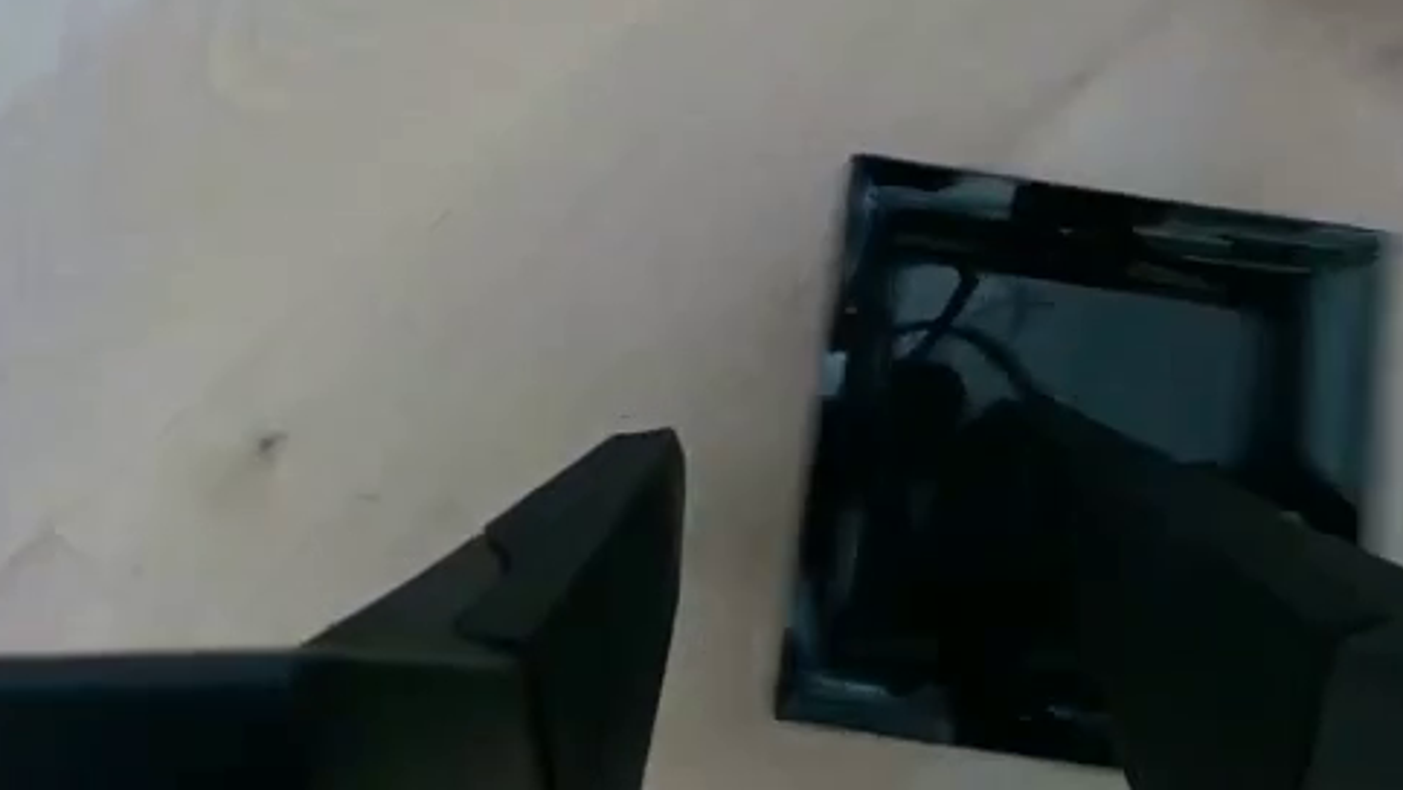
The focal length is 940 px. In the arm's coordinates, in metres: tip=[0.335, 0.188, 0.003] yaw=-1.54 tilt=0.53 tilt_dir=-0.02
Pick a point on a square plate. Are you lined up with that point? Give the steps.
Square plate: at (1084, 349)
Spot straight below the gripper: (845, 439)
Offset right in the image ≈ 0.028 m
Offset up in the image ≈ 0.010 m
Image right, in the arm's axes = (cos(yaw), sin(yaw)) = (cos(-1.54), sin(-1.54)) = (0.031, -1.000)
Image up, in the arm's axes = (-sin(yaw), cos(yaw)) = (1.000, 0.031)
Move = offset right × image right + offset up × image up = 0.028 × (0.031, -1.000) + 0.010 × (1.000, 0.031) = (0.011, -0.028) m
Goal = tip + move = (0.335, 0.188) + (0.011, -0.028) = (0.346, 0.160) m
Distance to move = √(0.011² + (-0.028)²) = 0.030 m
Lined up (within 0.02 m)? 0.030 ≥ 0.02, so no
